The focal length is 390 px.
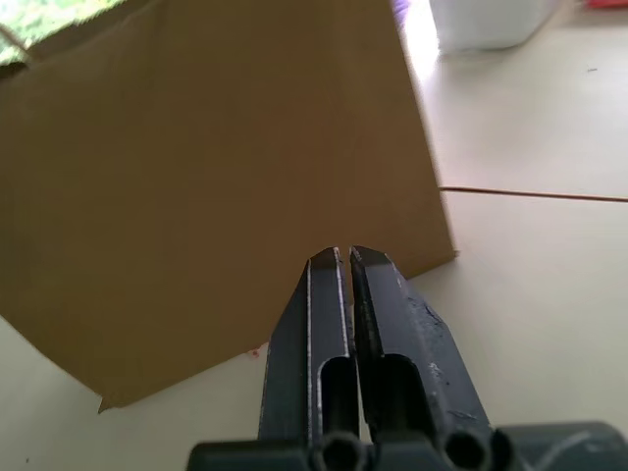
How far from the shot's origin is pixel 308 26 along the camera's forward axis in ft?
0.397

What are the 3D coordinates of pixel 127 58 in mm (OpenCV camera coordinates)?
(-57, -56, 120)

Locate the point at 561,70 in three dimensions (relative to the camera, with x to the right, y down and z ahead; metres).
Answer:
(0.191, -0.125, 0.289)

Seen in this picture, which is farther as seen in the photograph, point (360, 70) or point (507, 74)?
point (507, 74)

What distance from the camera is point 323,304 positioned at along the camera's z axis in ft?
0.235

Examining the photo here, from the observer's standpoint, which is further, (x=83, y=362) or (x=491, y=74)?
(x=491, y=74)

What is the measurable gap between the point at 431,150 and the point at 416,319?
0.355 ft

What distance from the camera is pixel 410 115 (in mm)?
147

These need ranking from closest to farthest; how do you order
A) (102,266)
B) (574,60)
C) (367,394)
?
(367,394) → (102,266) → (574,60)

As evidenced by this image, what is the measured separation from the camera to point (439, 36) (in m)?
0.327

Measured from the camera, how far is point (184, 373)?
20.5cm

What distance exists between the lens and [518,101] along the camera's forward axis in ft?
0.920

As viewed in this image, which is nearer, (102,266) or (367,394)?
(367,394)

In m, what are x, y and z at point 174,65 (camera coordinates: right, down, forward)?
(-0.043, -0.054, 0.123)

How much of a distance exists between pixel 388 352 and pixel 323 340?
11 mm

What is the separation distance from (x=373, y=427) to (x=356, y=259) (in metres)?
0.036

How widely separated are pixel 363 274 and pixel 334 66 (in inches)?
3.17

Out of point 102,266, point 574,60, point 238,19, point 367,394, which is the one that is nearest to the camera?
point 367,394

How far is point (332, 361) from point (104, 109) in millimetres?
115

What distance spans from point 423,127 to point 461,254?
0.080m

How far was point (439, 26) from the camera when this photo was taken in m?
0.320

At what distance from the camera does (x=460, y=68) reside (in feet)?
1.086

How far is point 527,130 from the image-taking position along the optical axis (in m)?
0.257
